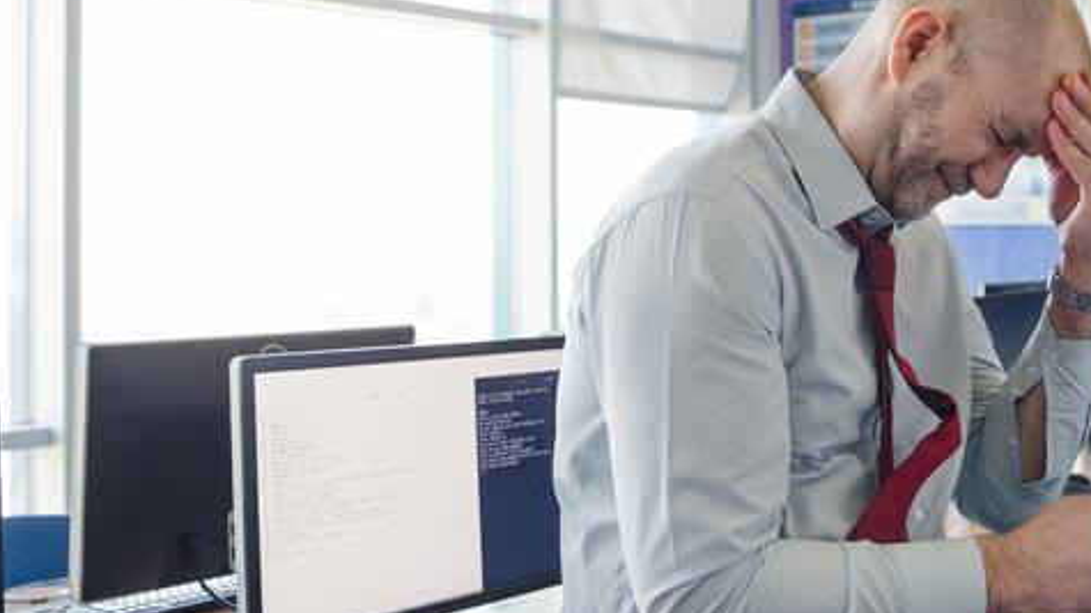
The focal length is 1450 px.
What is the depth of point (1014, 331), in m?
3.287
